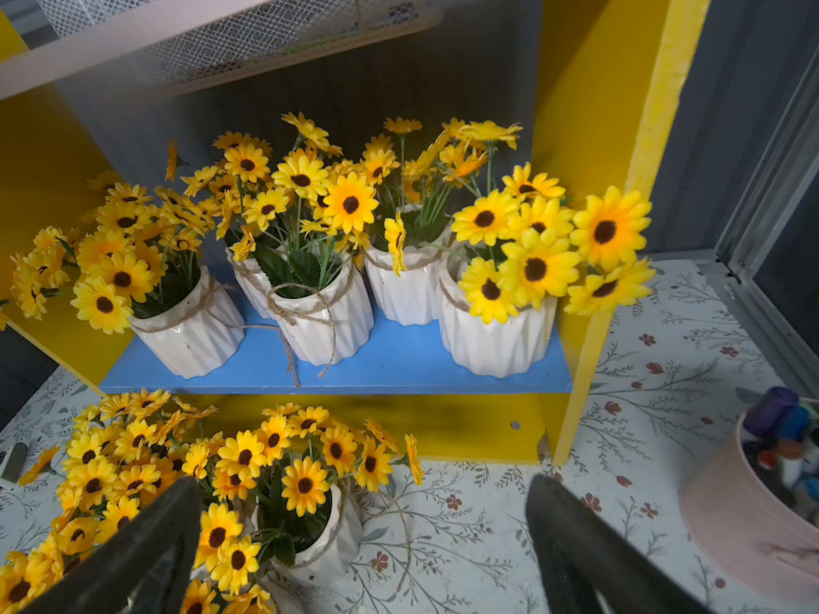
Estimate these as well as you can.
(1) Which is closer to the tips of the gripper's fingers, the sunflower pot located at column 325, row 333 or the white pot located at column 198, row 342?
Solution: sunflower pot
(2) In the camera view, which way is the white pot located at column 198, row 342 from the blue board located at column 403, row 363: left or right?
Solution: left
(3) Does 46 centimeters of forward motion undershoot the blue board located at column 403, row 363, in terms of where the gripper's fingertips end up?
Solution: no
